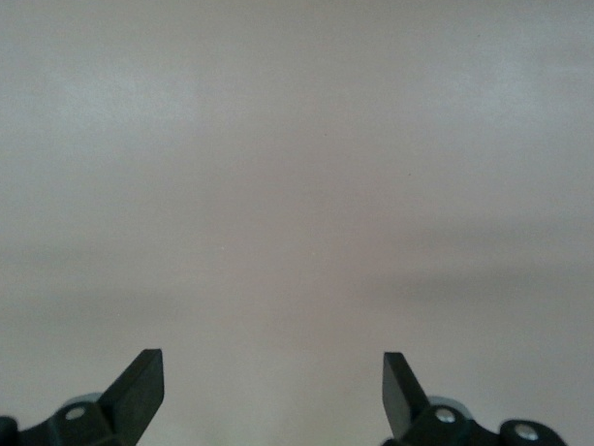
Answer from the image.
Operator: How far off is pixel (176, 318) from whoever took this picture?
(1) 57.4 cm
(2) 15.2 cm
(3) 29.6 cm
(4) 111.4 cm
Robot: 1
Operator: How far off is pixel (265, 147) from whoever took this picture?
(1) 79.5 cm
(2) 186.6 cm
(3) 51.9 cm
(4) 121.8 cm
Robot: 3
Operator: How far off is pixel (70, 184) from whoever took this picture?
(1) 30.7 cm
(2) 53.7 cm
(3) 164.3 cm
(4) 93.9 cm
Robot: 2
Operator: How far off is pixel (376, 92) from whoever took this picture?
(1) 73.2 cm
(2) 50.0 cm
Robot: 2
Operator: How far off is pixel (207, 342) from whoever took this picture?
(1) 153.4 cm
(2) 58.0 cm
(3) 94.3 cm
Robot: 2
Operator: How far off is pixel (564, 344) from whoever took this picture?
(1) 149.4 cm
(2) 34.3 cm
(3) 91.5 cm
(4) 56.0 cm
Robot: 4
